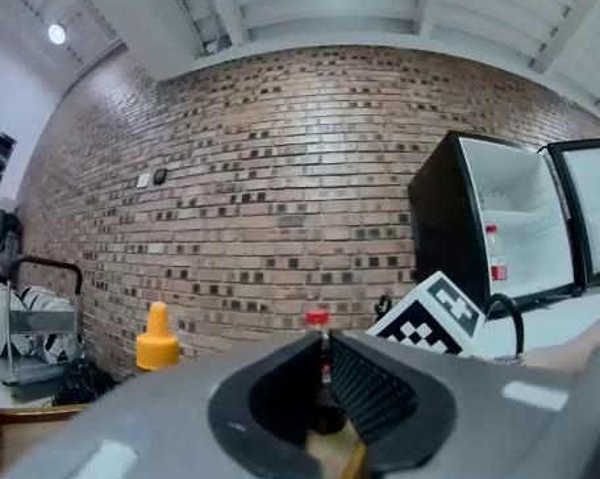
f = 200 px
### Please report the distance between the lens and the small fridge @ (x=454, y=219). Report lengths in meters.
0.420 m

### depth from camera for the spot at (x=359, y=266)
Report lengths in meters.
0.757 m

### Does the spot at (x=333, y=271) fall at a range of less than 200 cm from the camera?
yes

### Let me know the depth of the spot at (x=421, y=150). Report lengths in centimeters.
80.4 cm

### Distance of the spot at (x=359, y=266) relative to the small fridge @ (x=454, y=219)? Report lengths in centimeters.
40.5 cm

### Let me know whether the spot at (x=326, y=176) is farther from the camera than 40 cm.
yes

